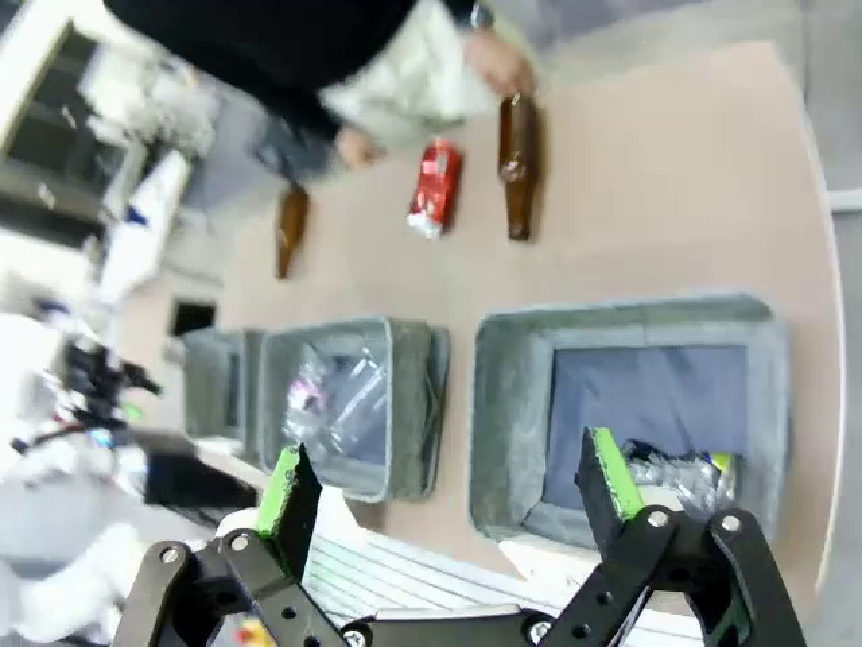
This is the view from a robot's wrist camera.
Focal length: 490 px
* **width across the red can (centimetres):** 5
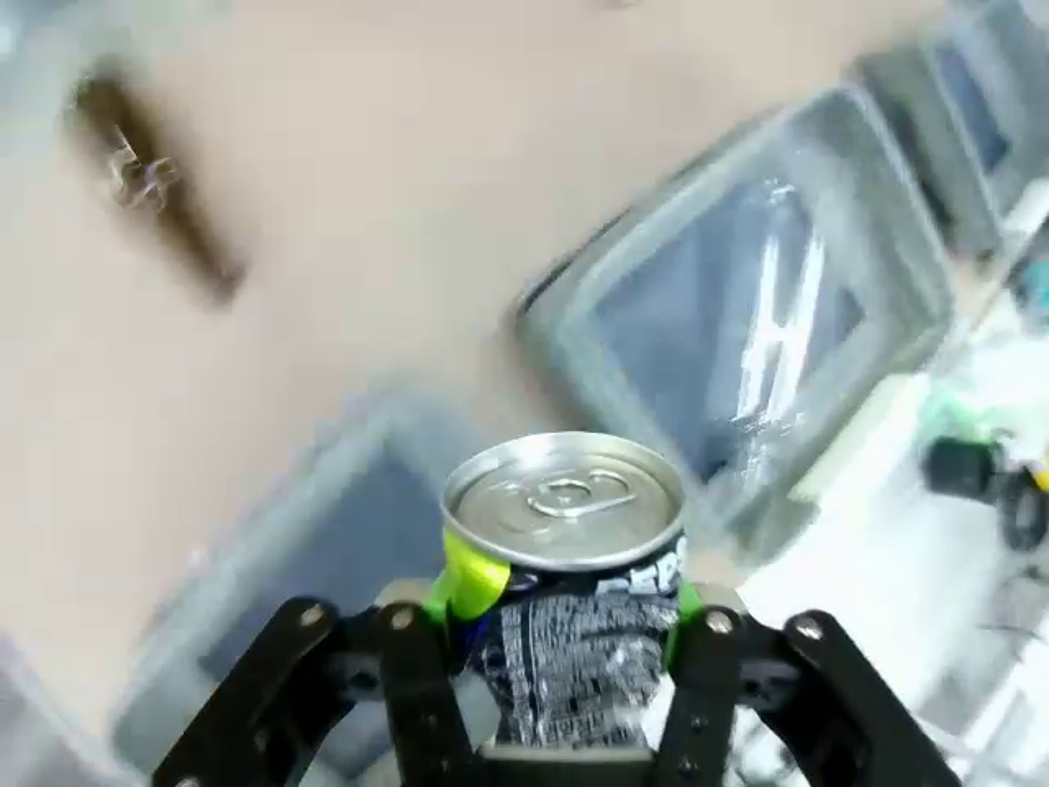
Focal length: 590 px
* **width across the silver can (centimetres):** 5
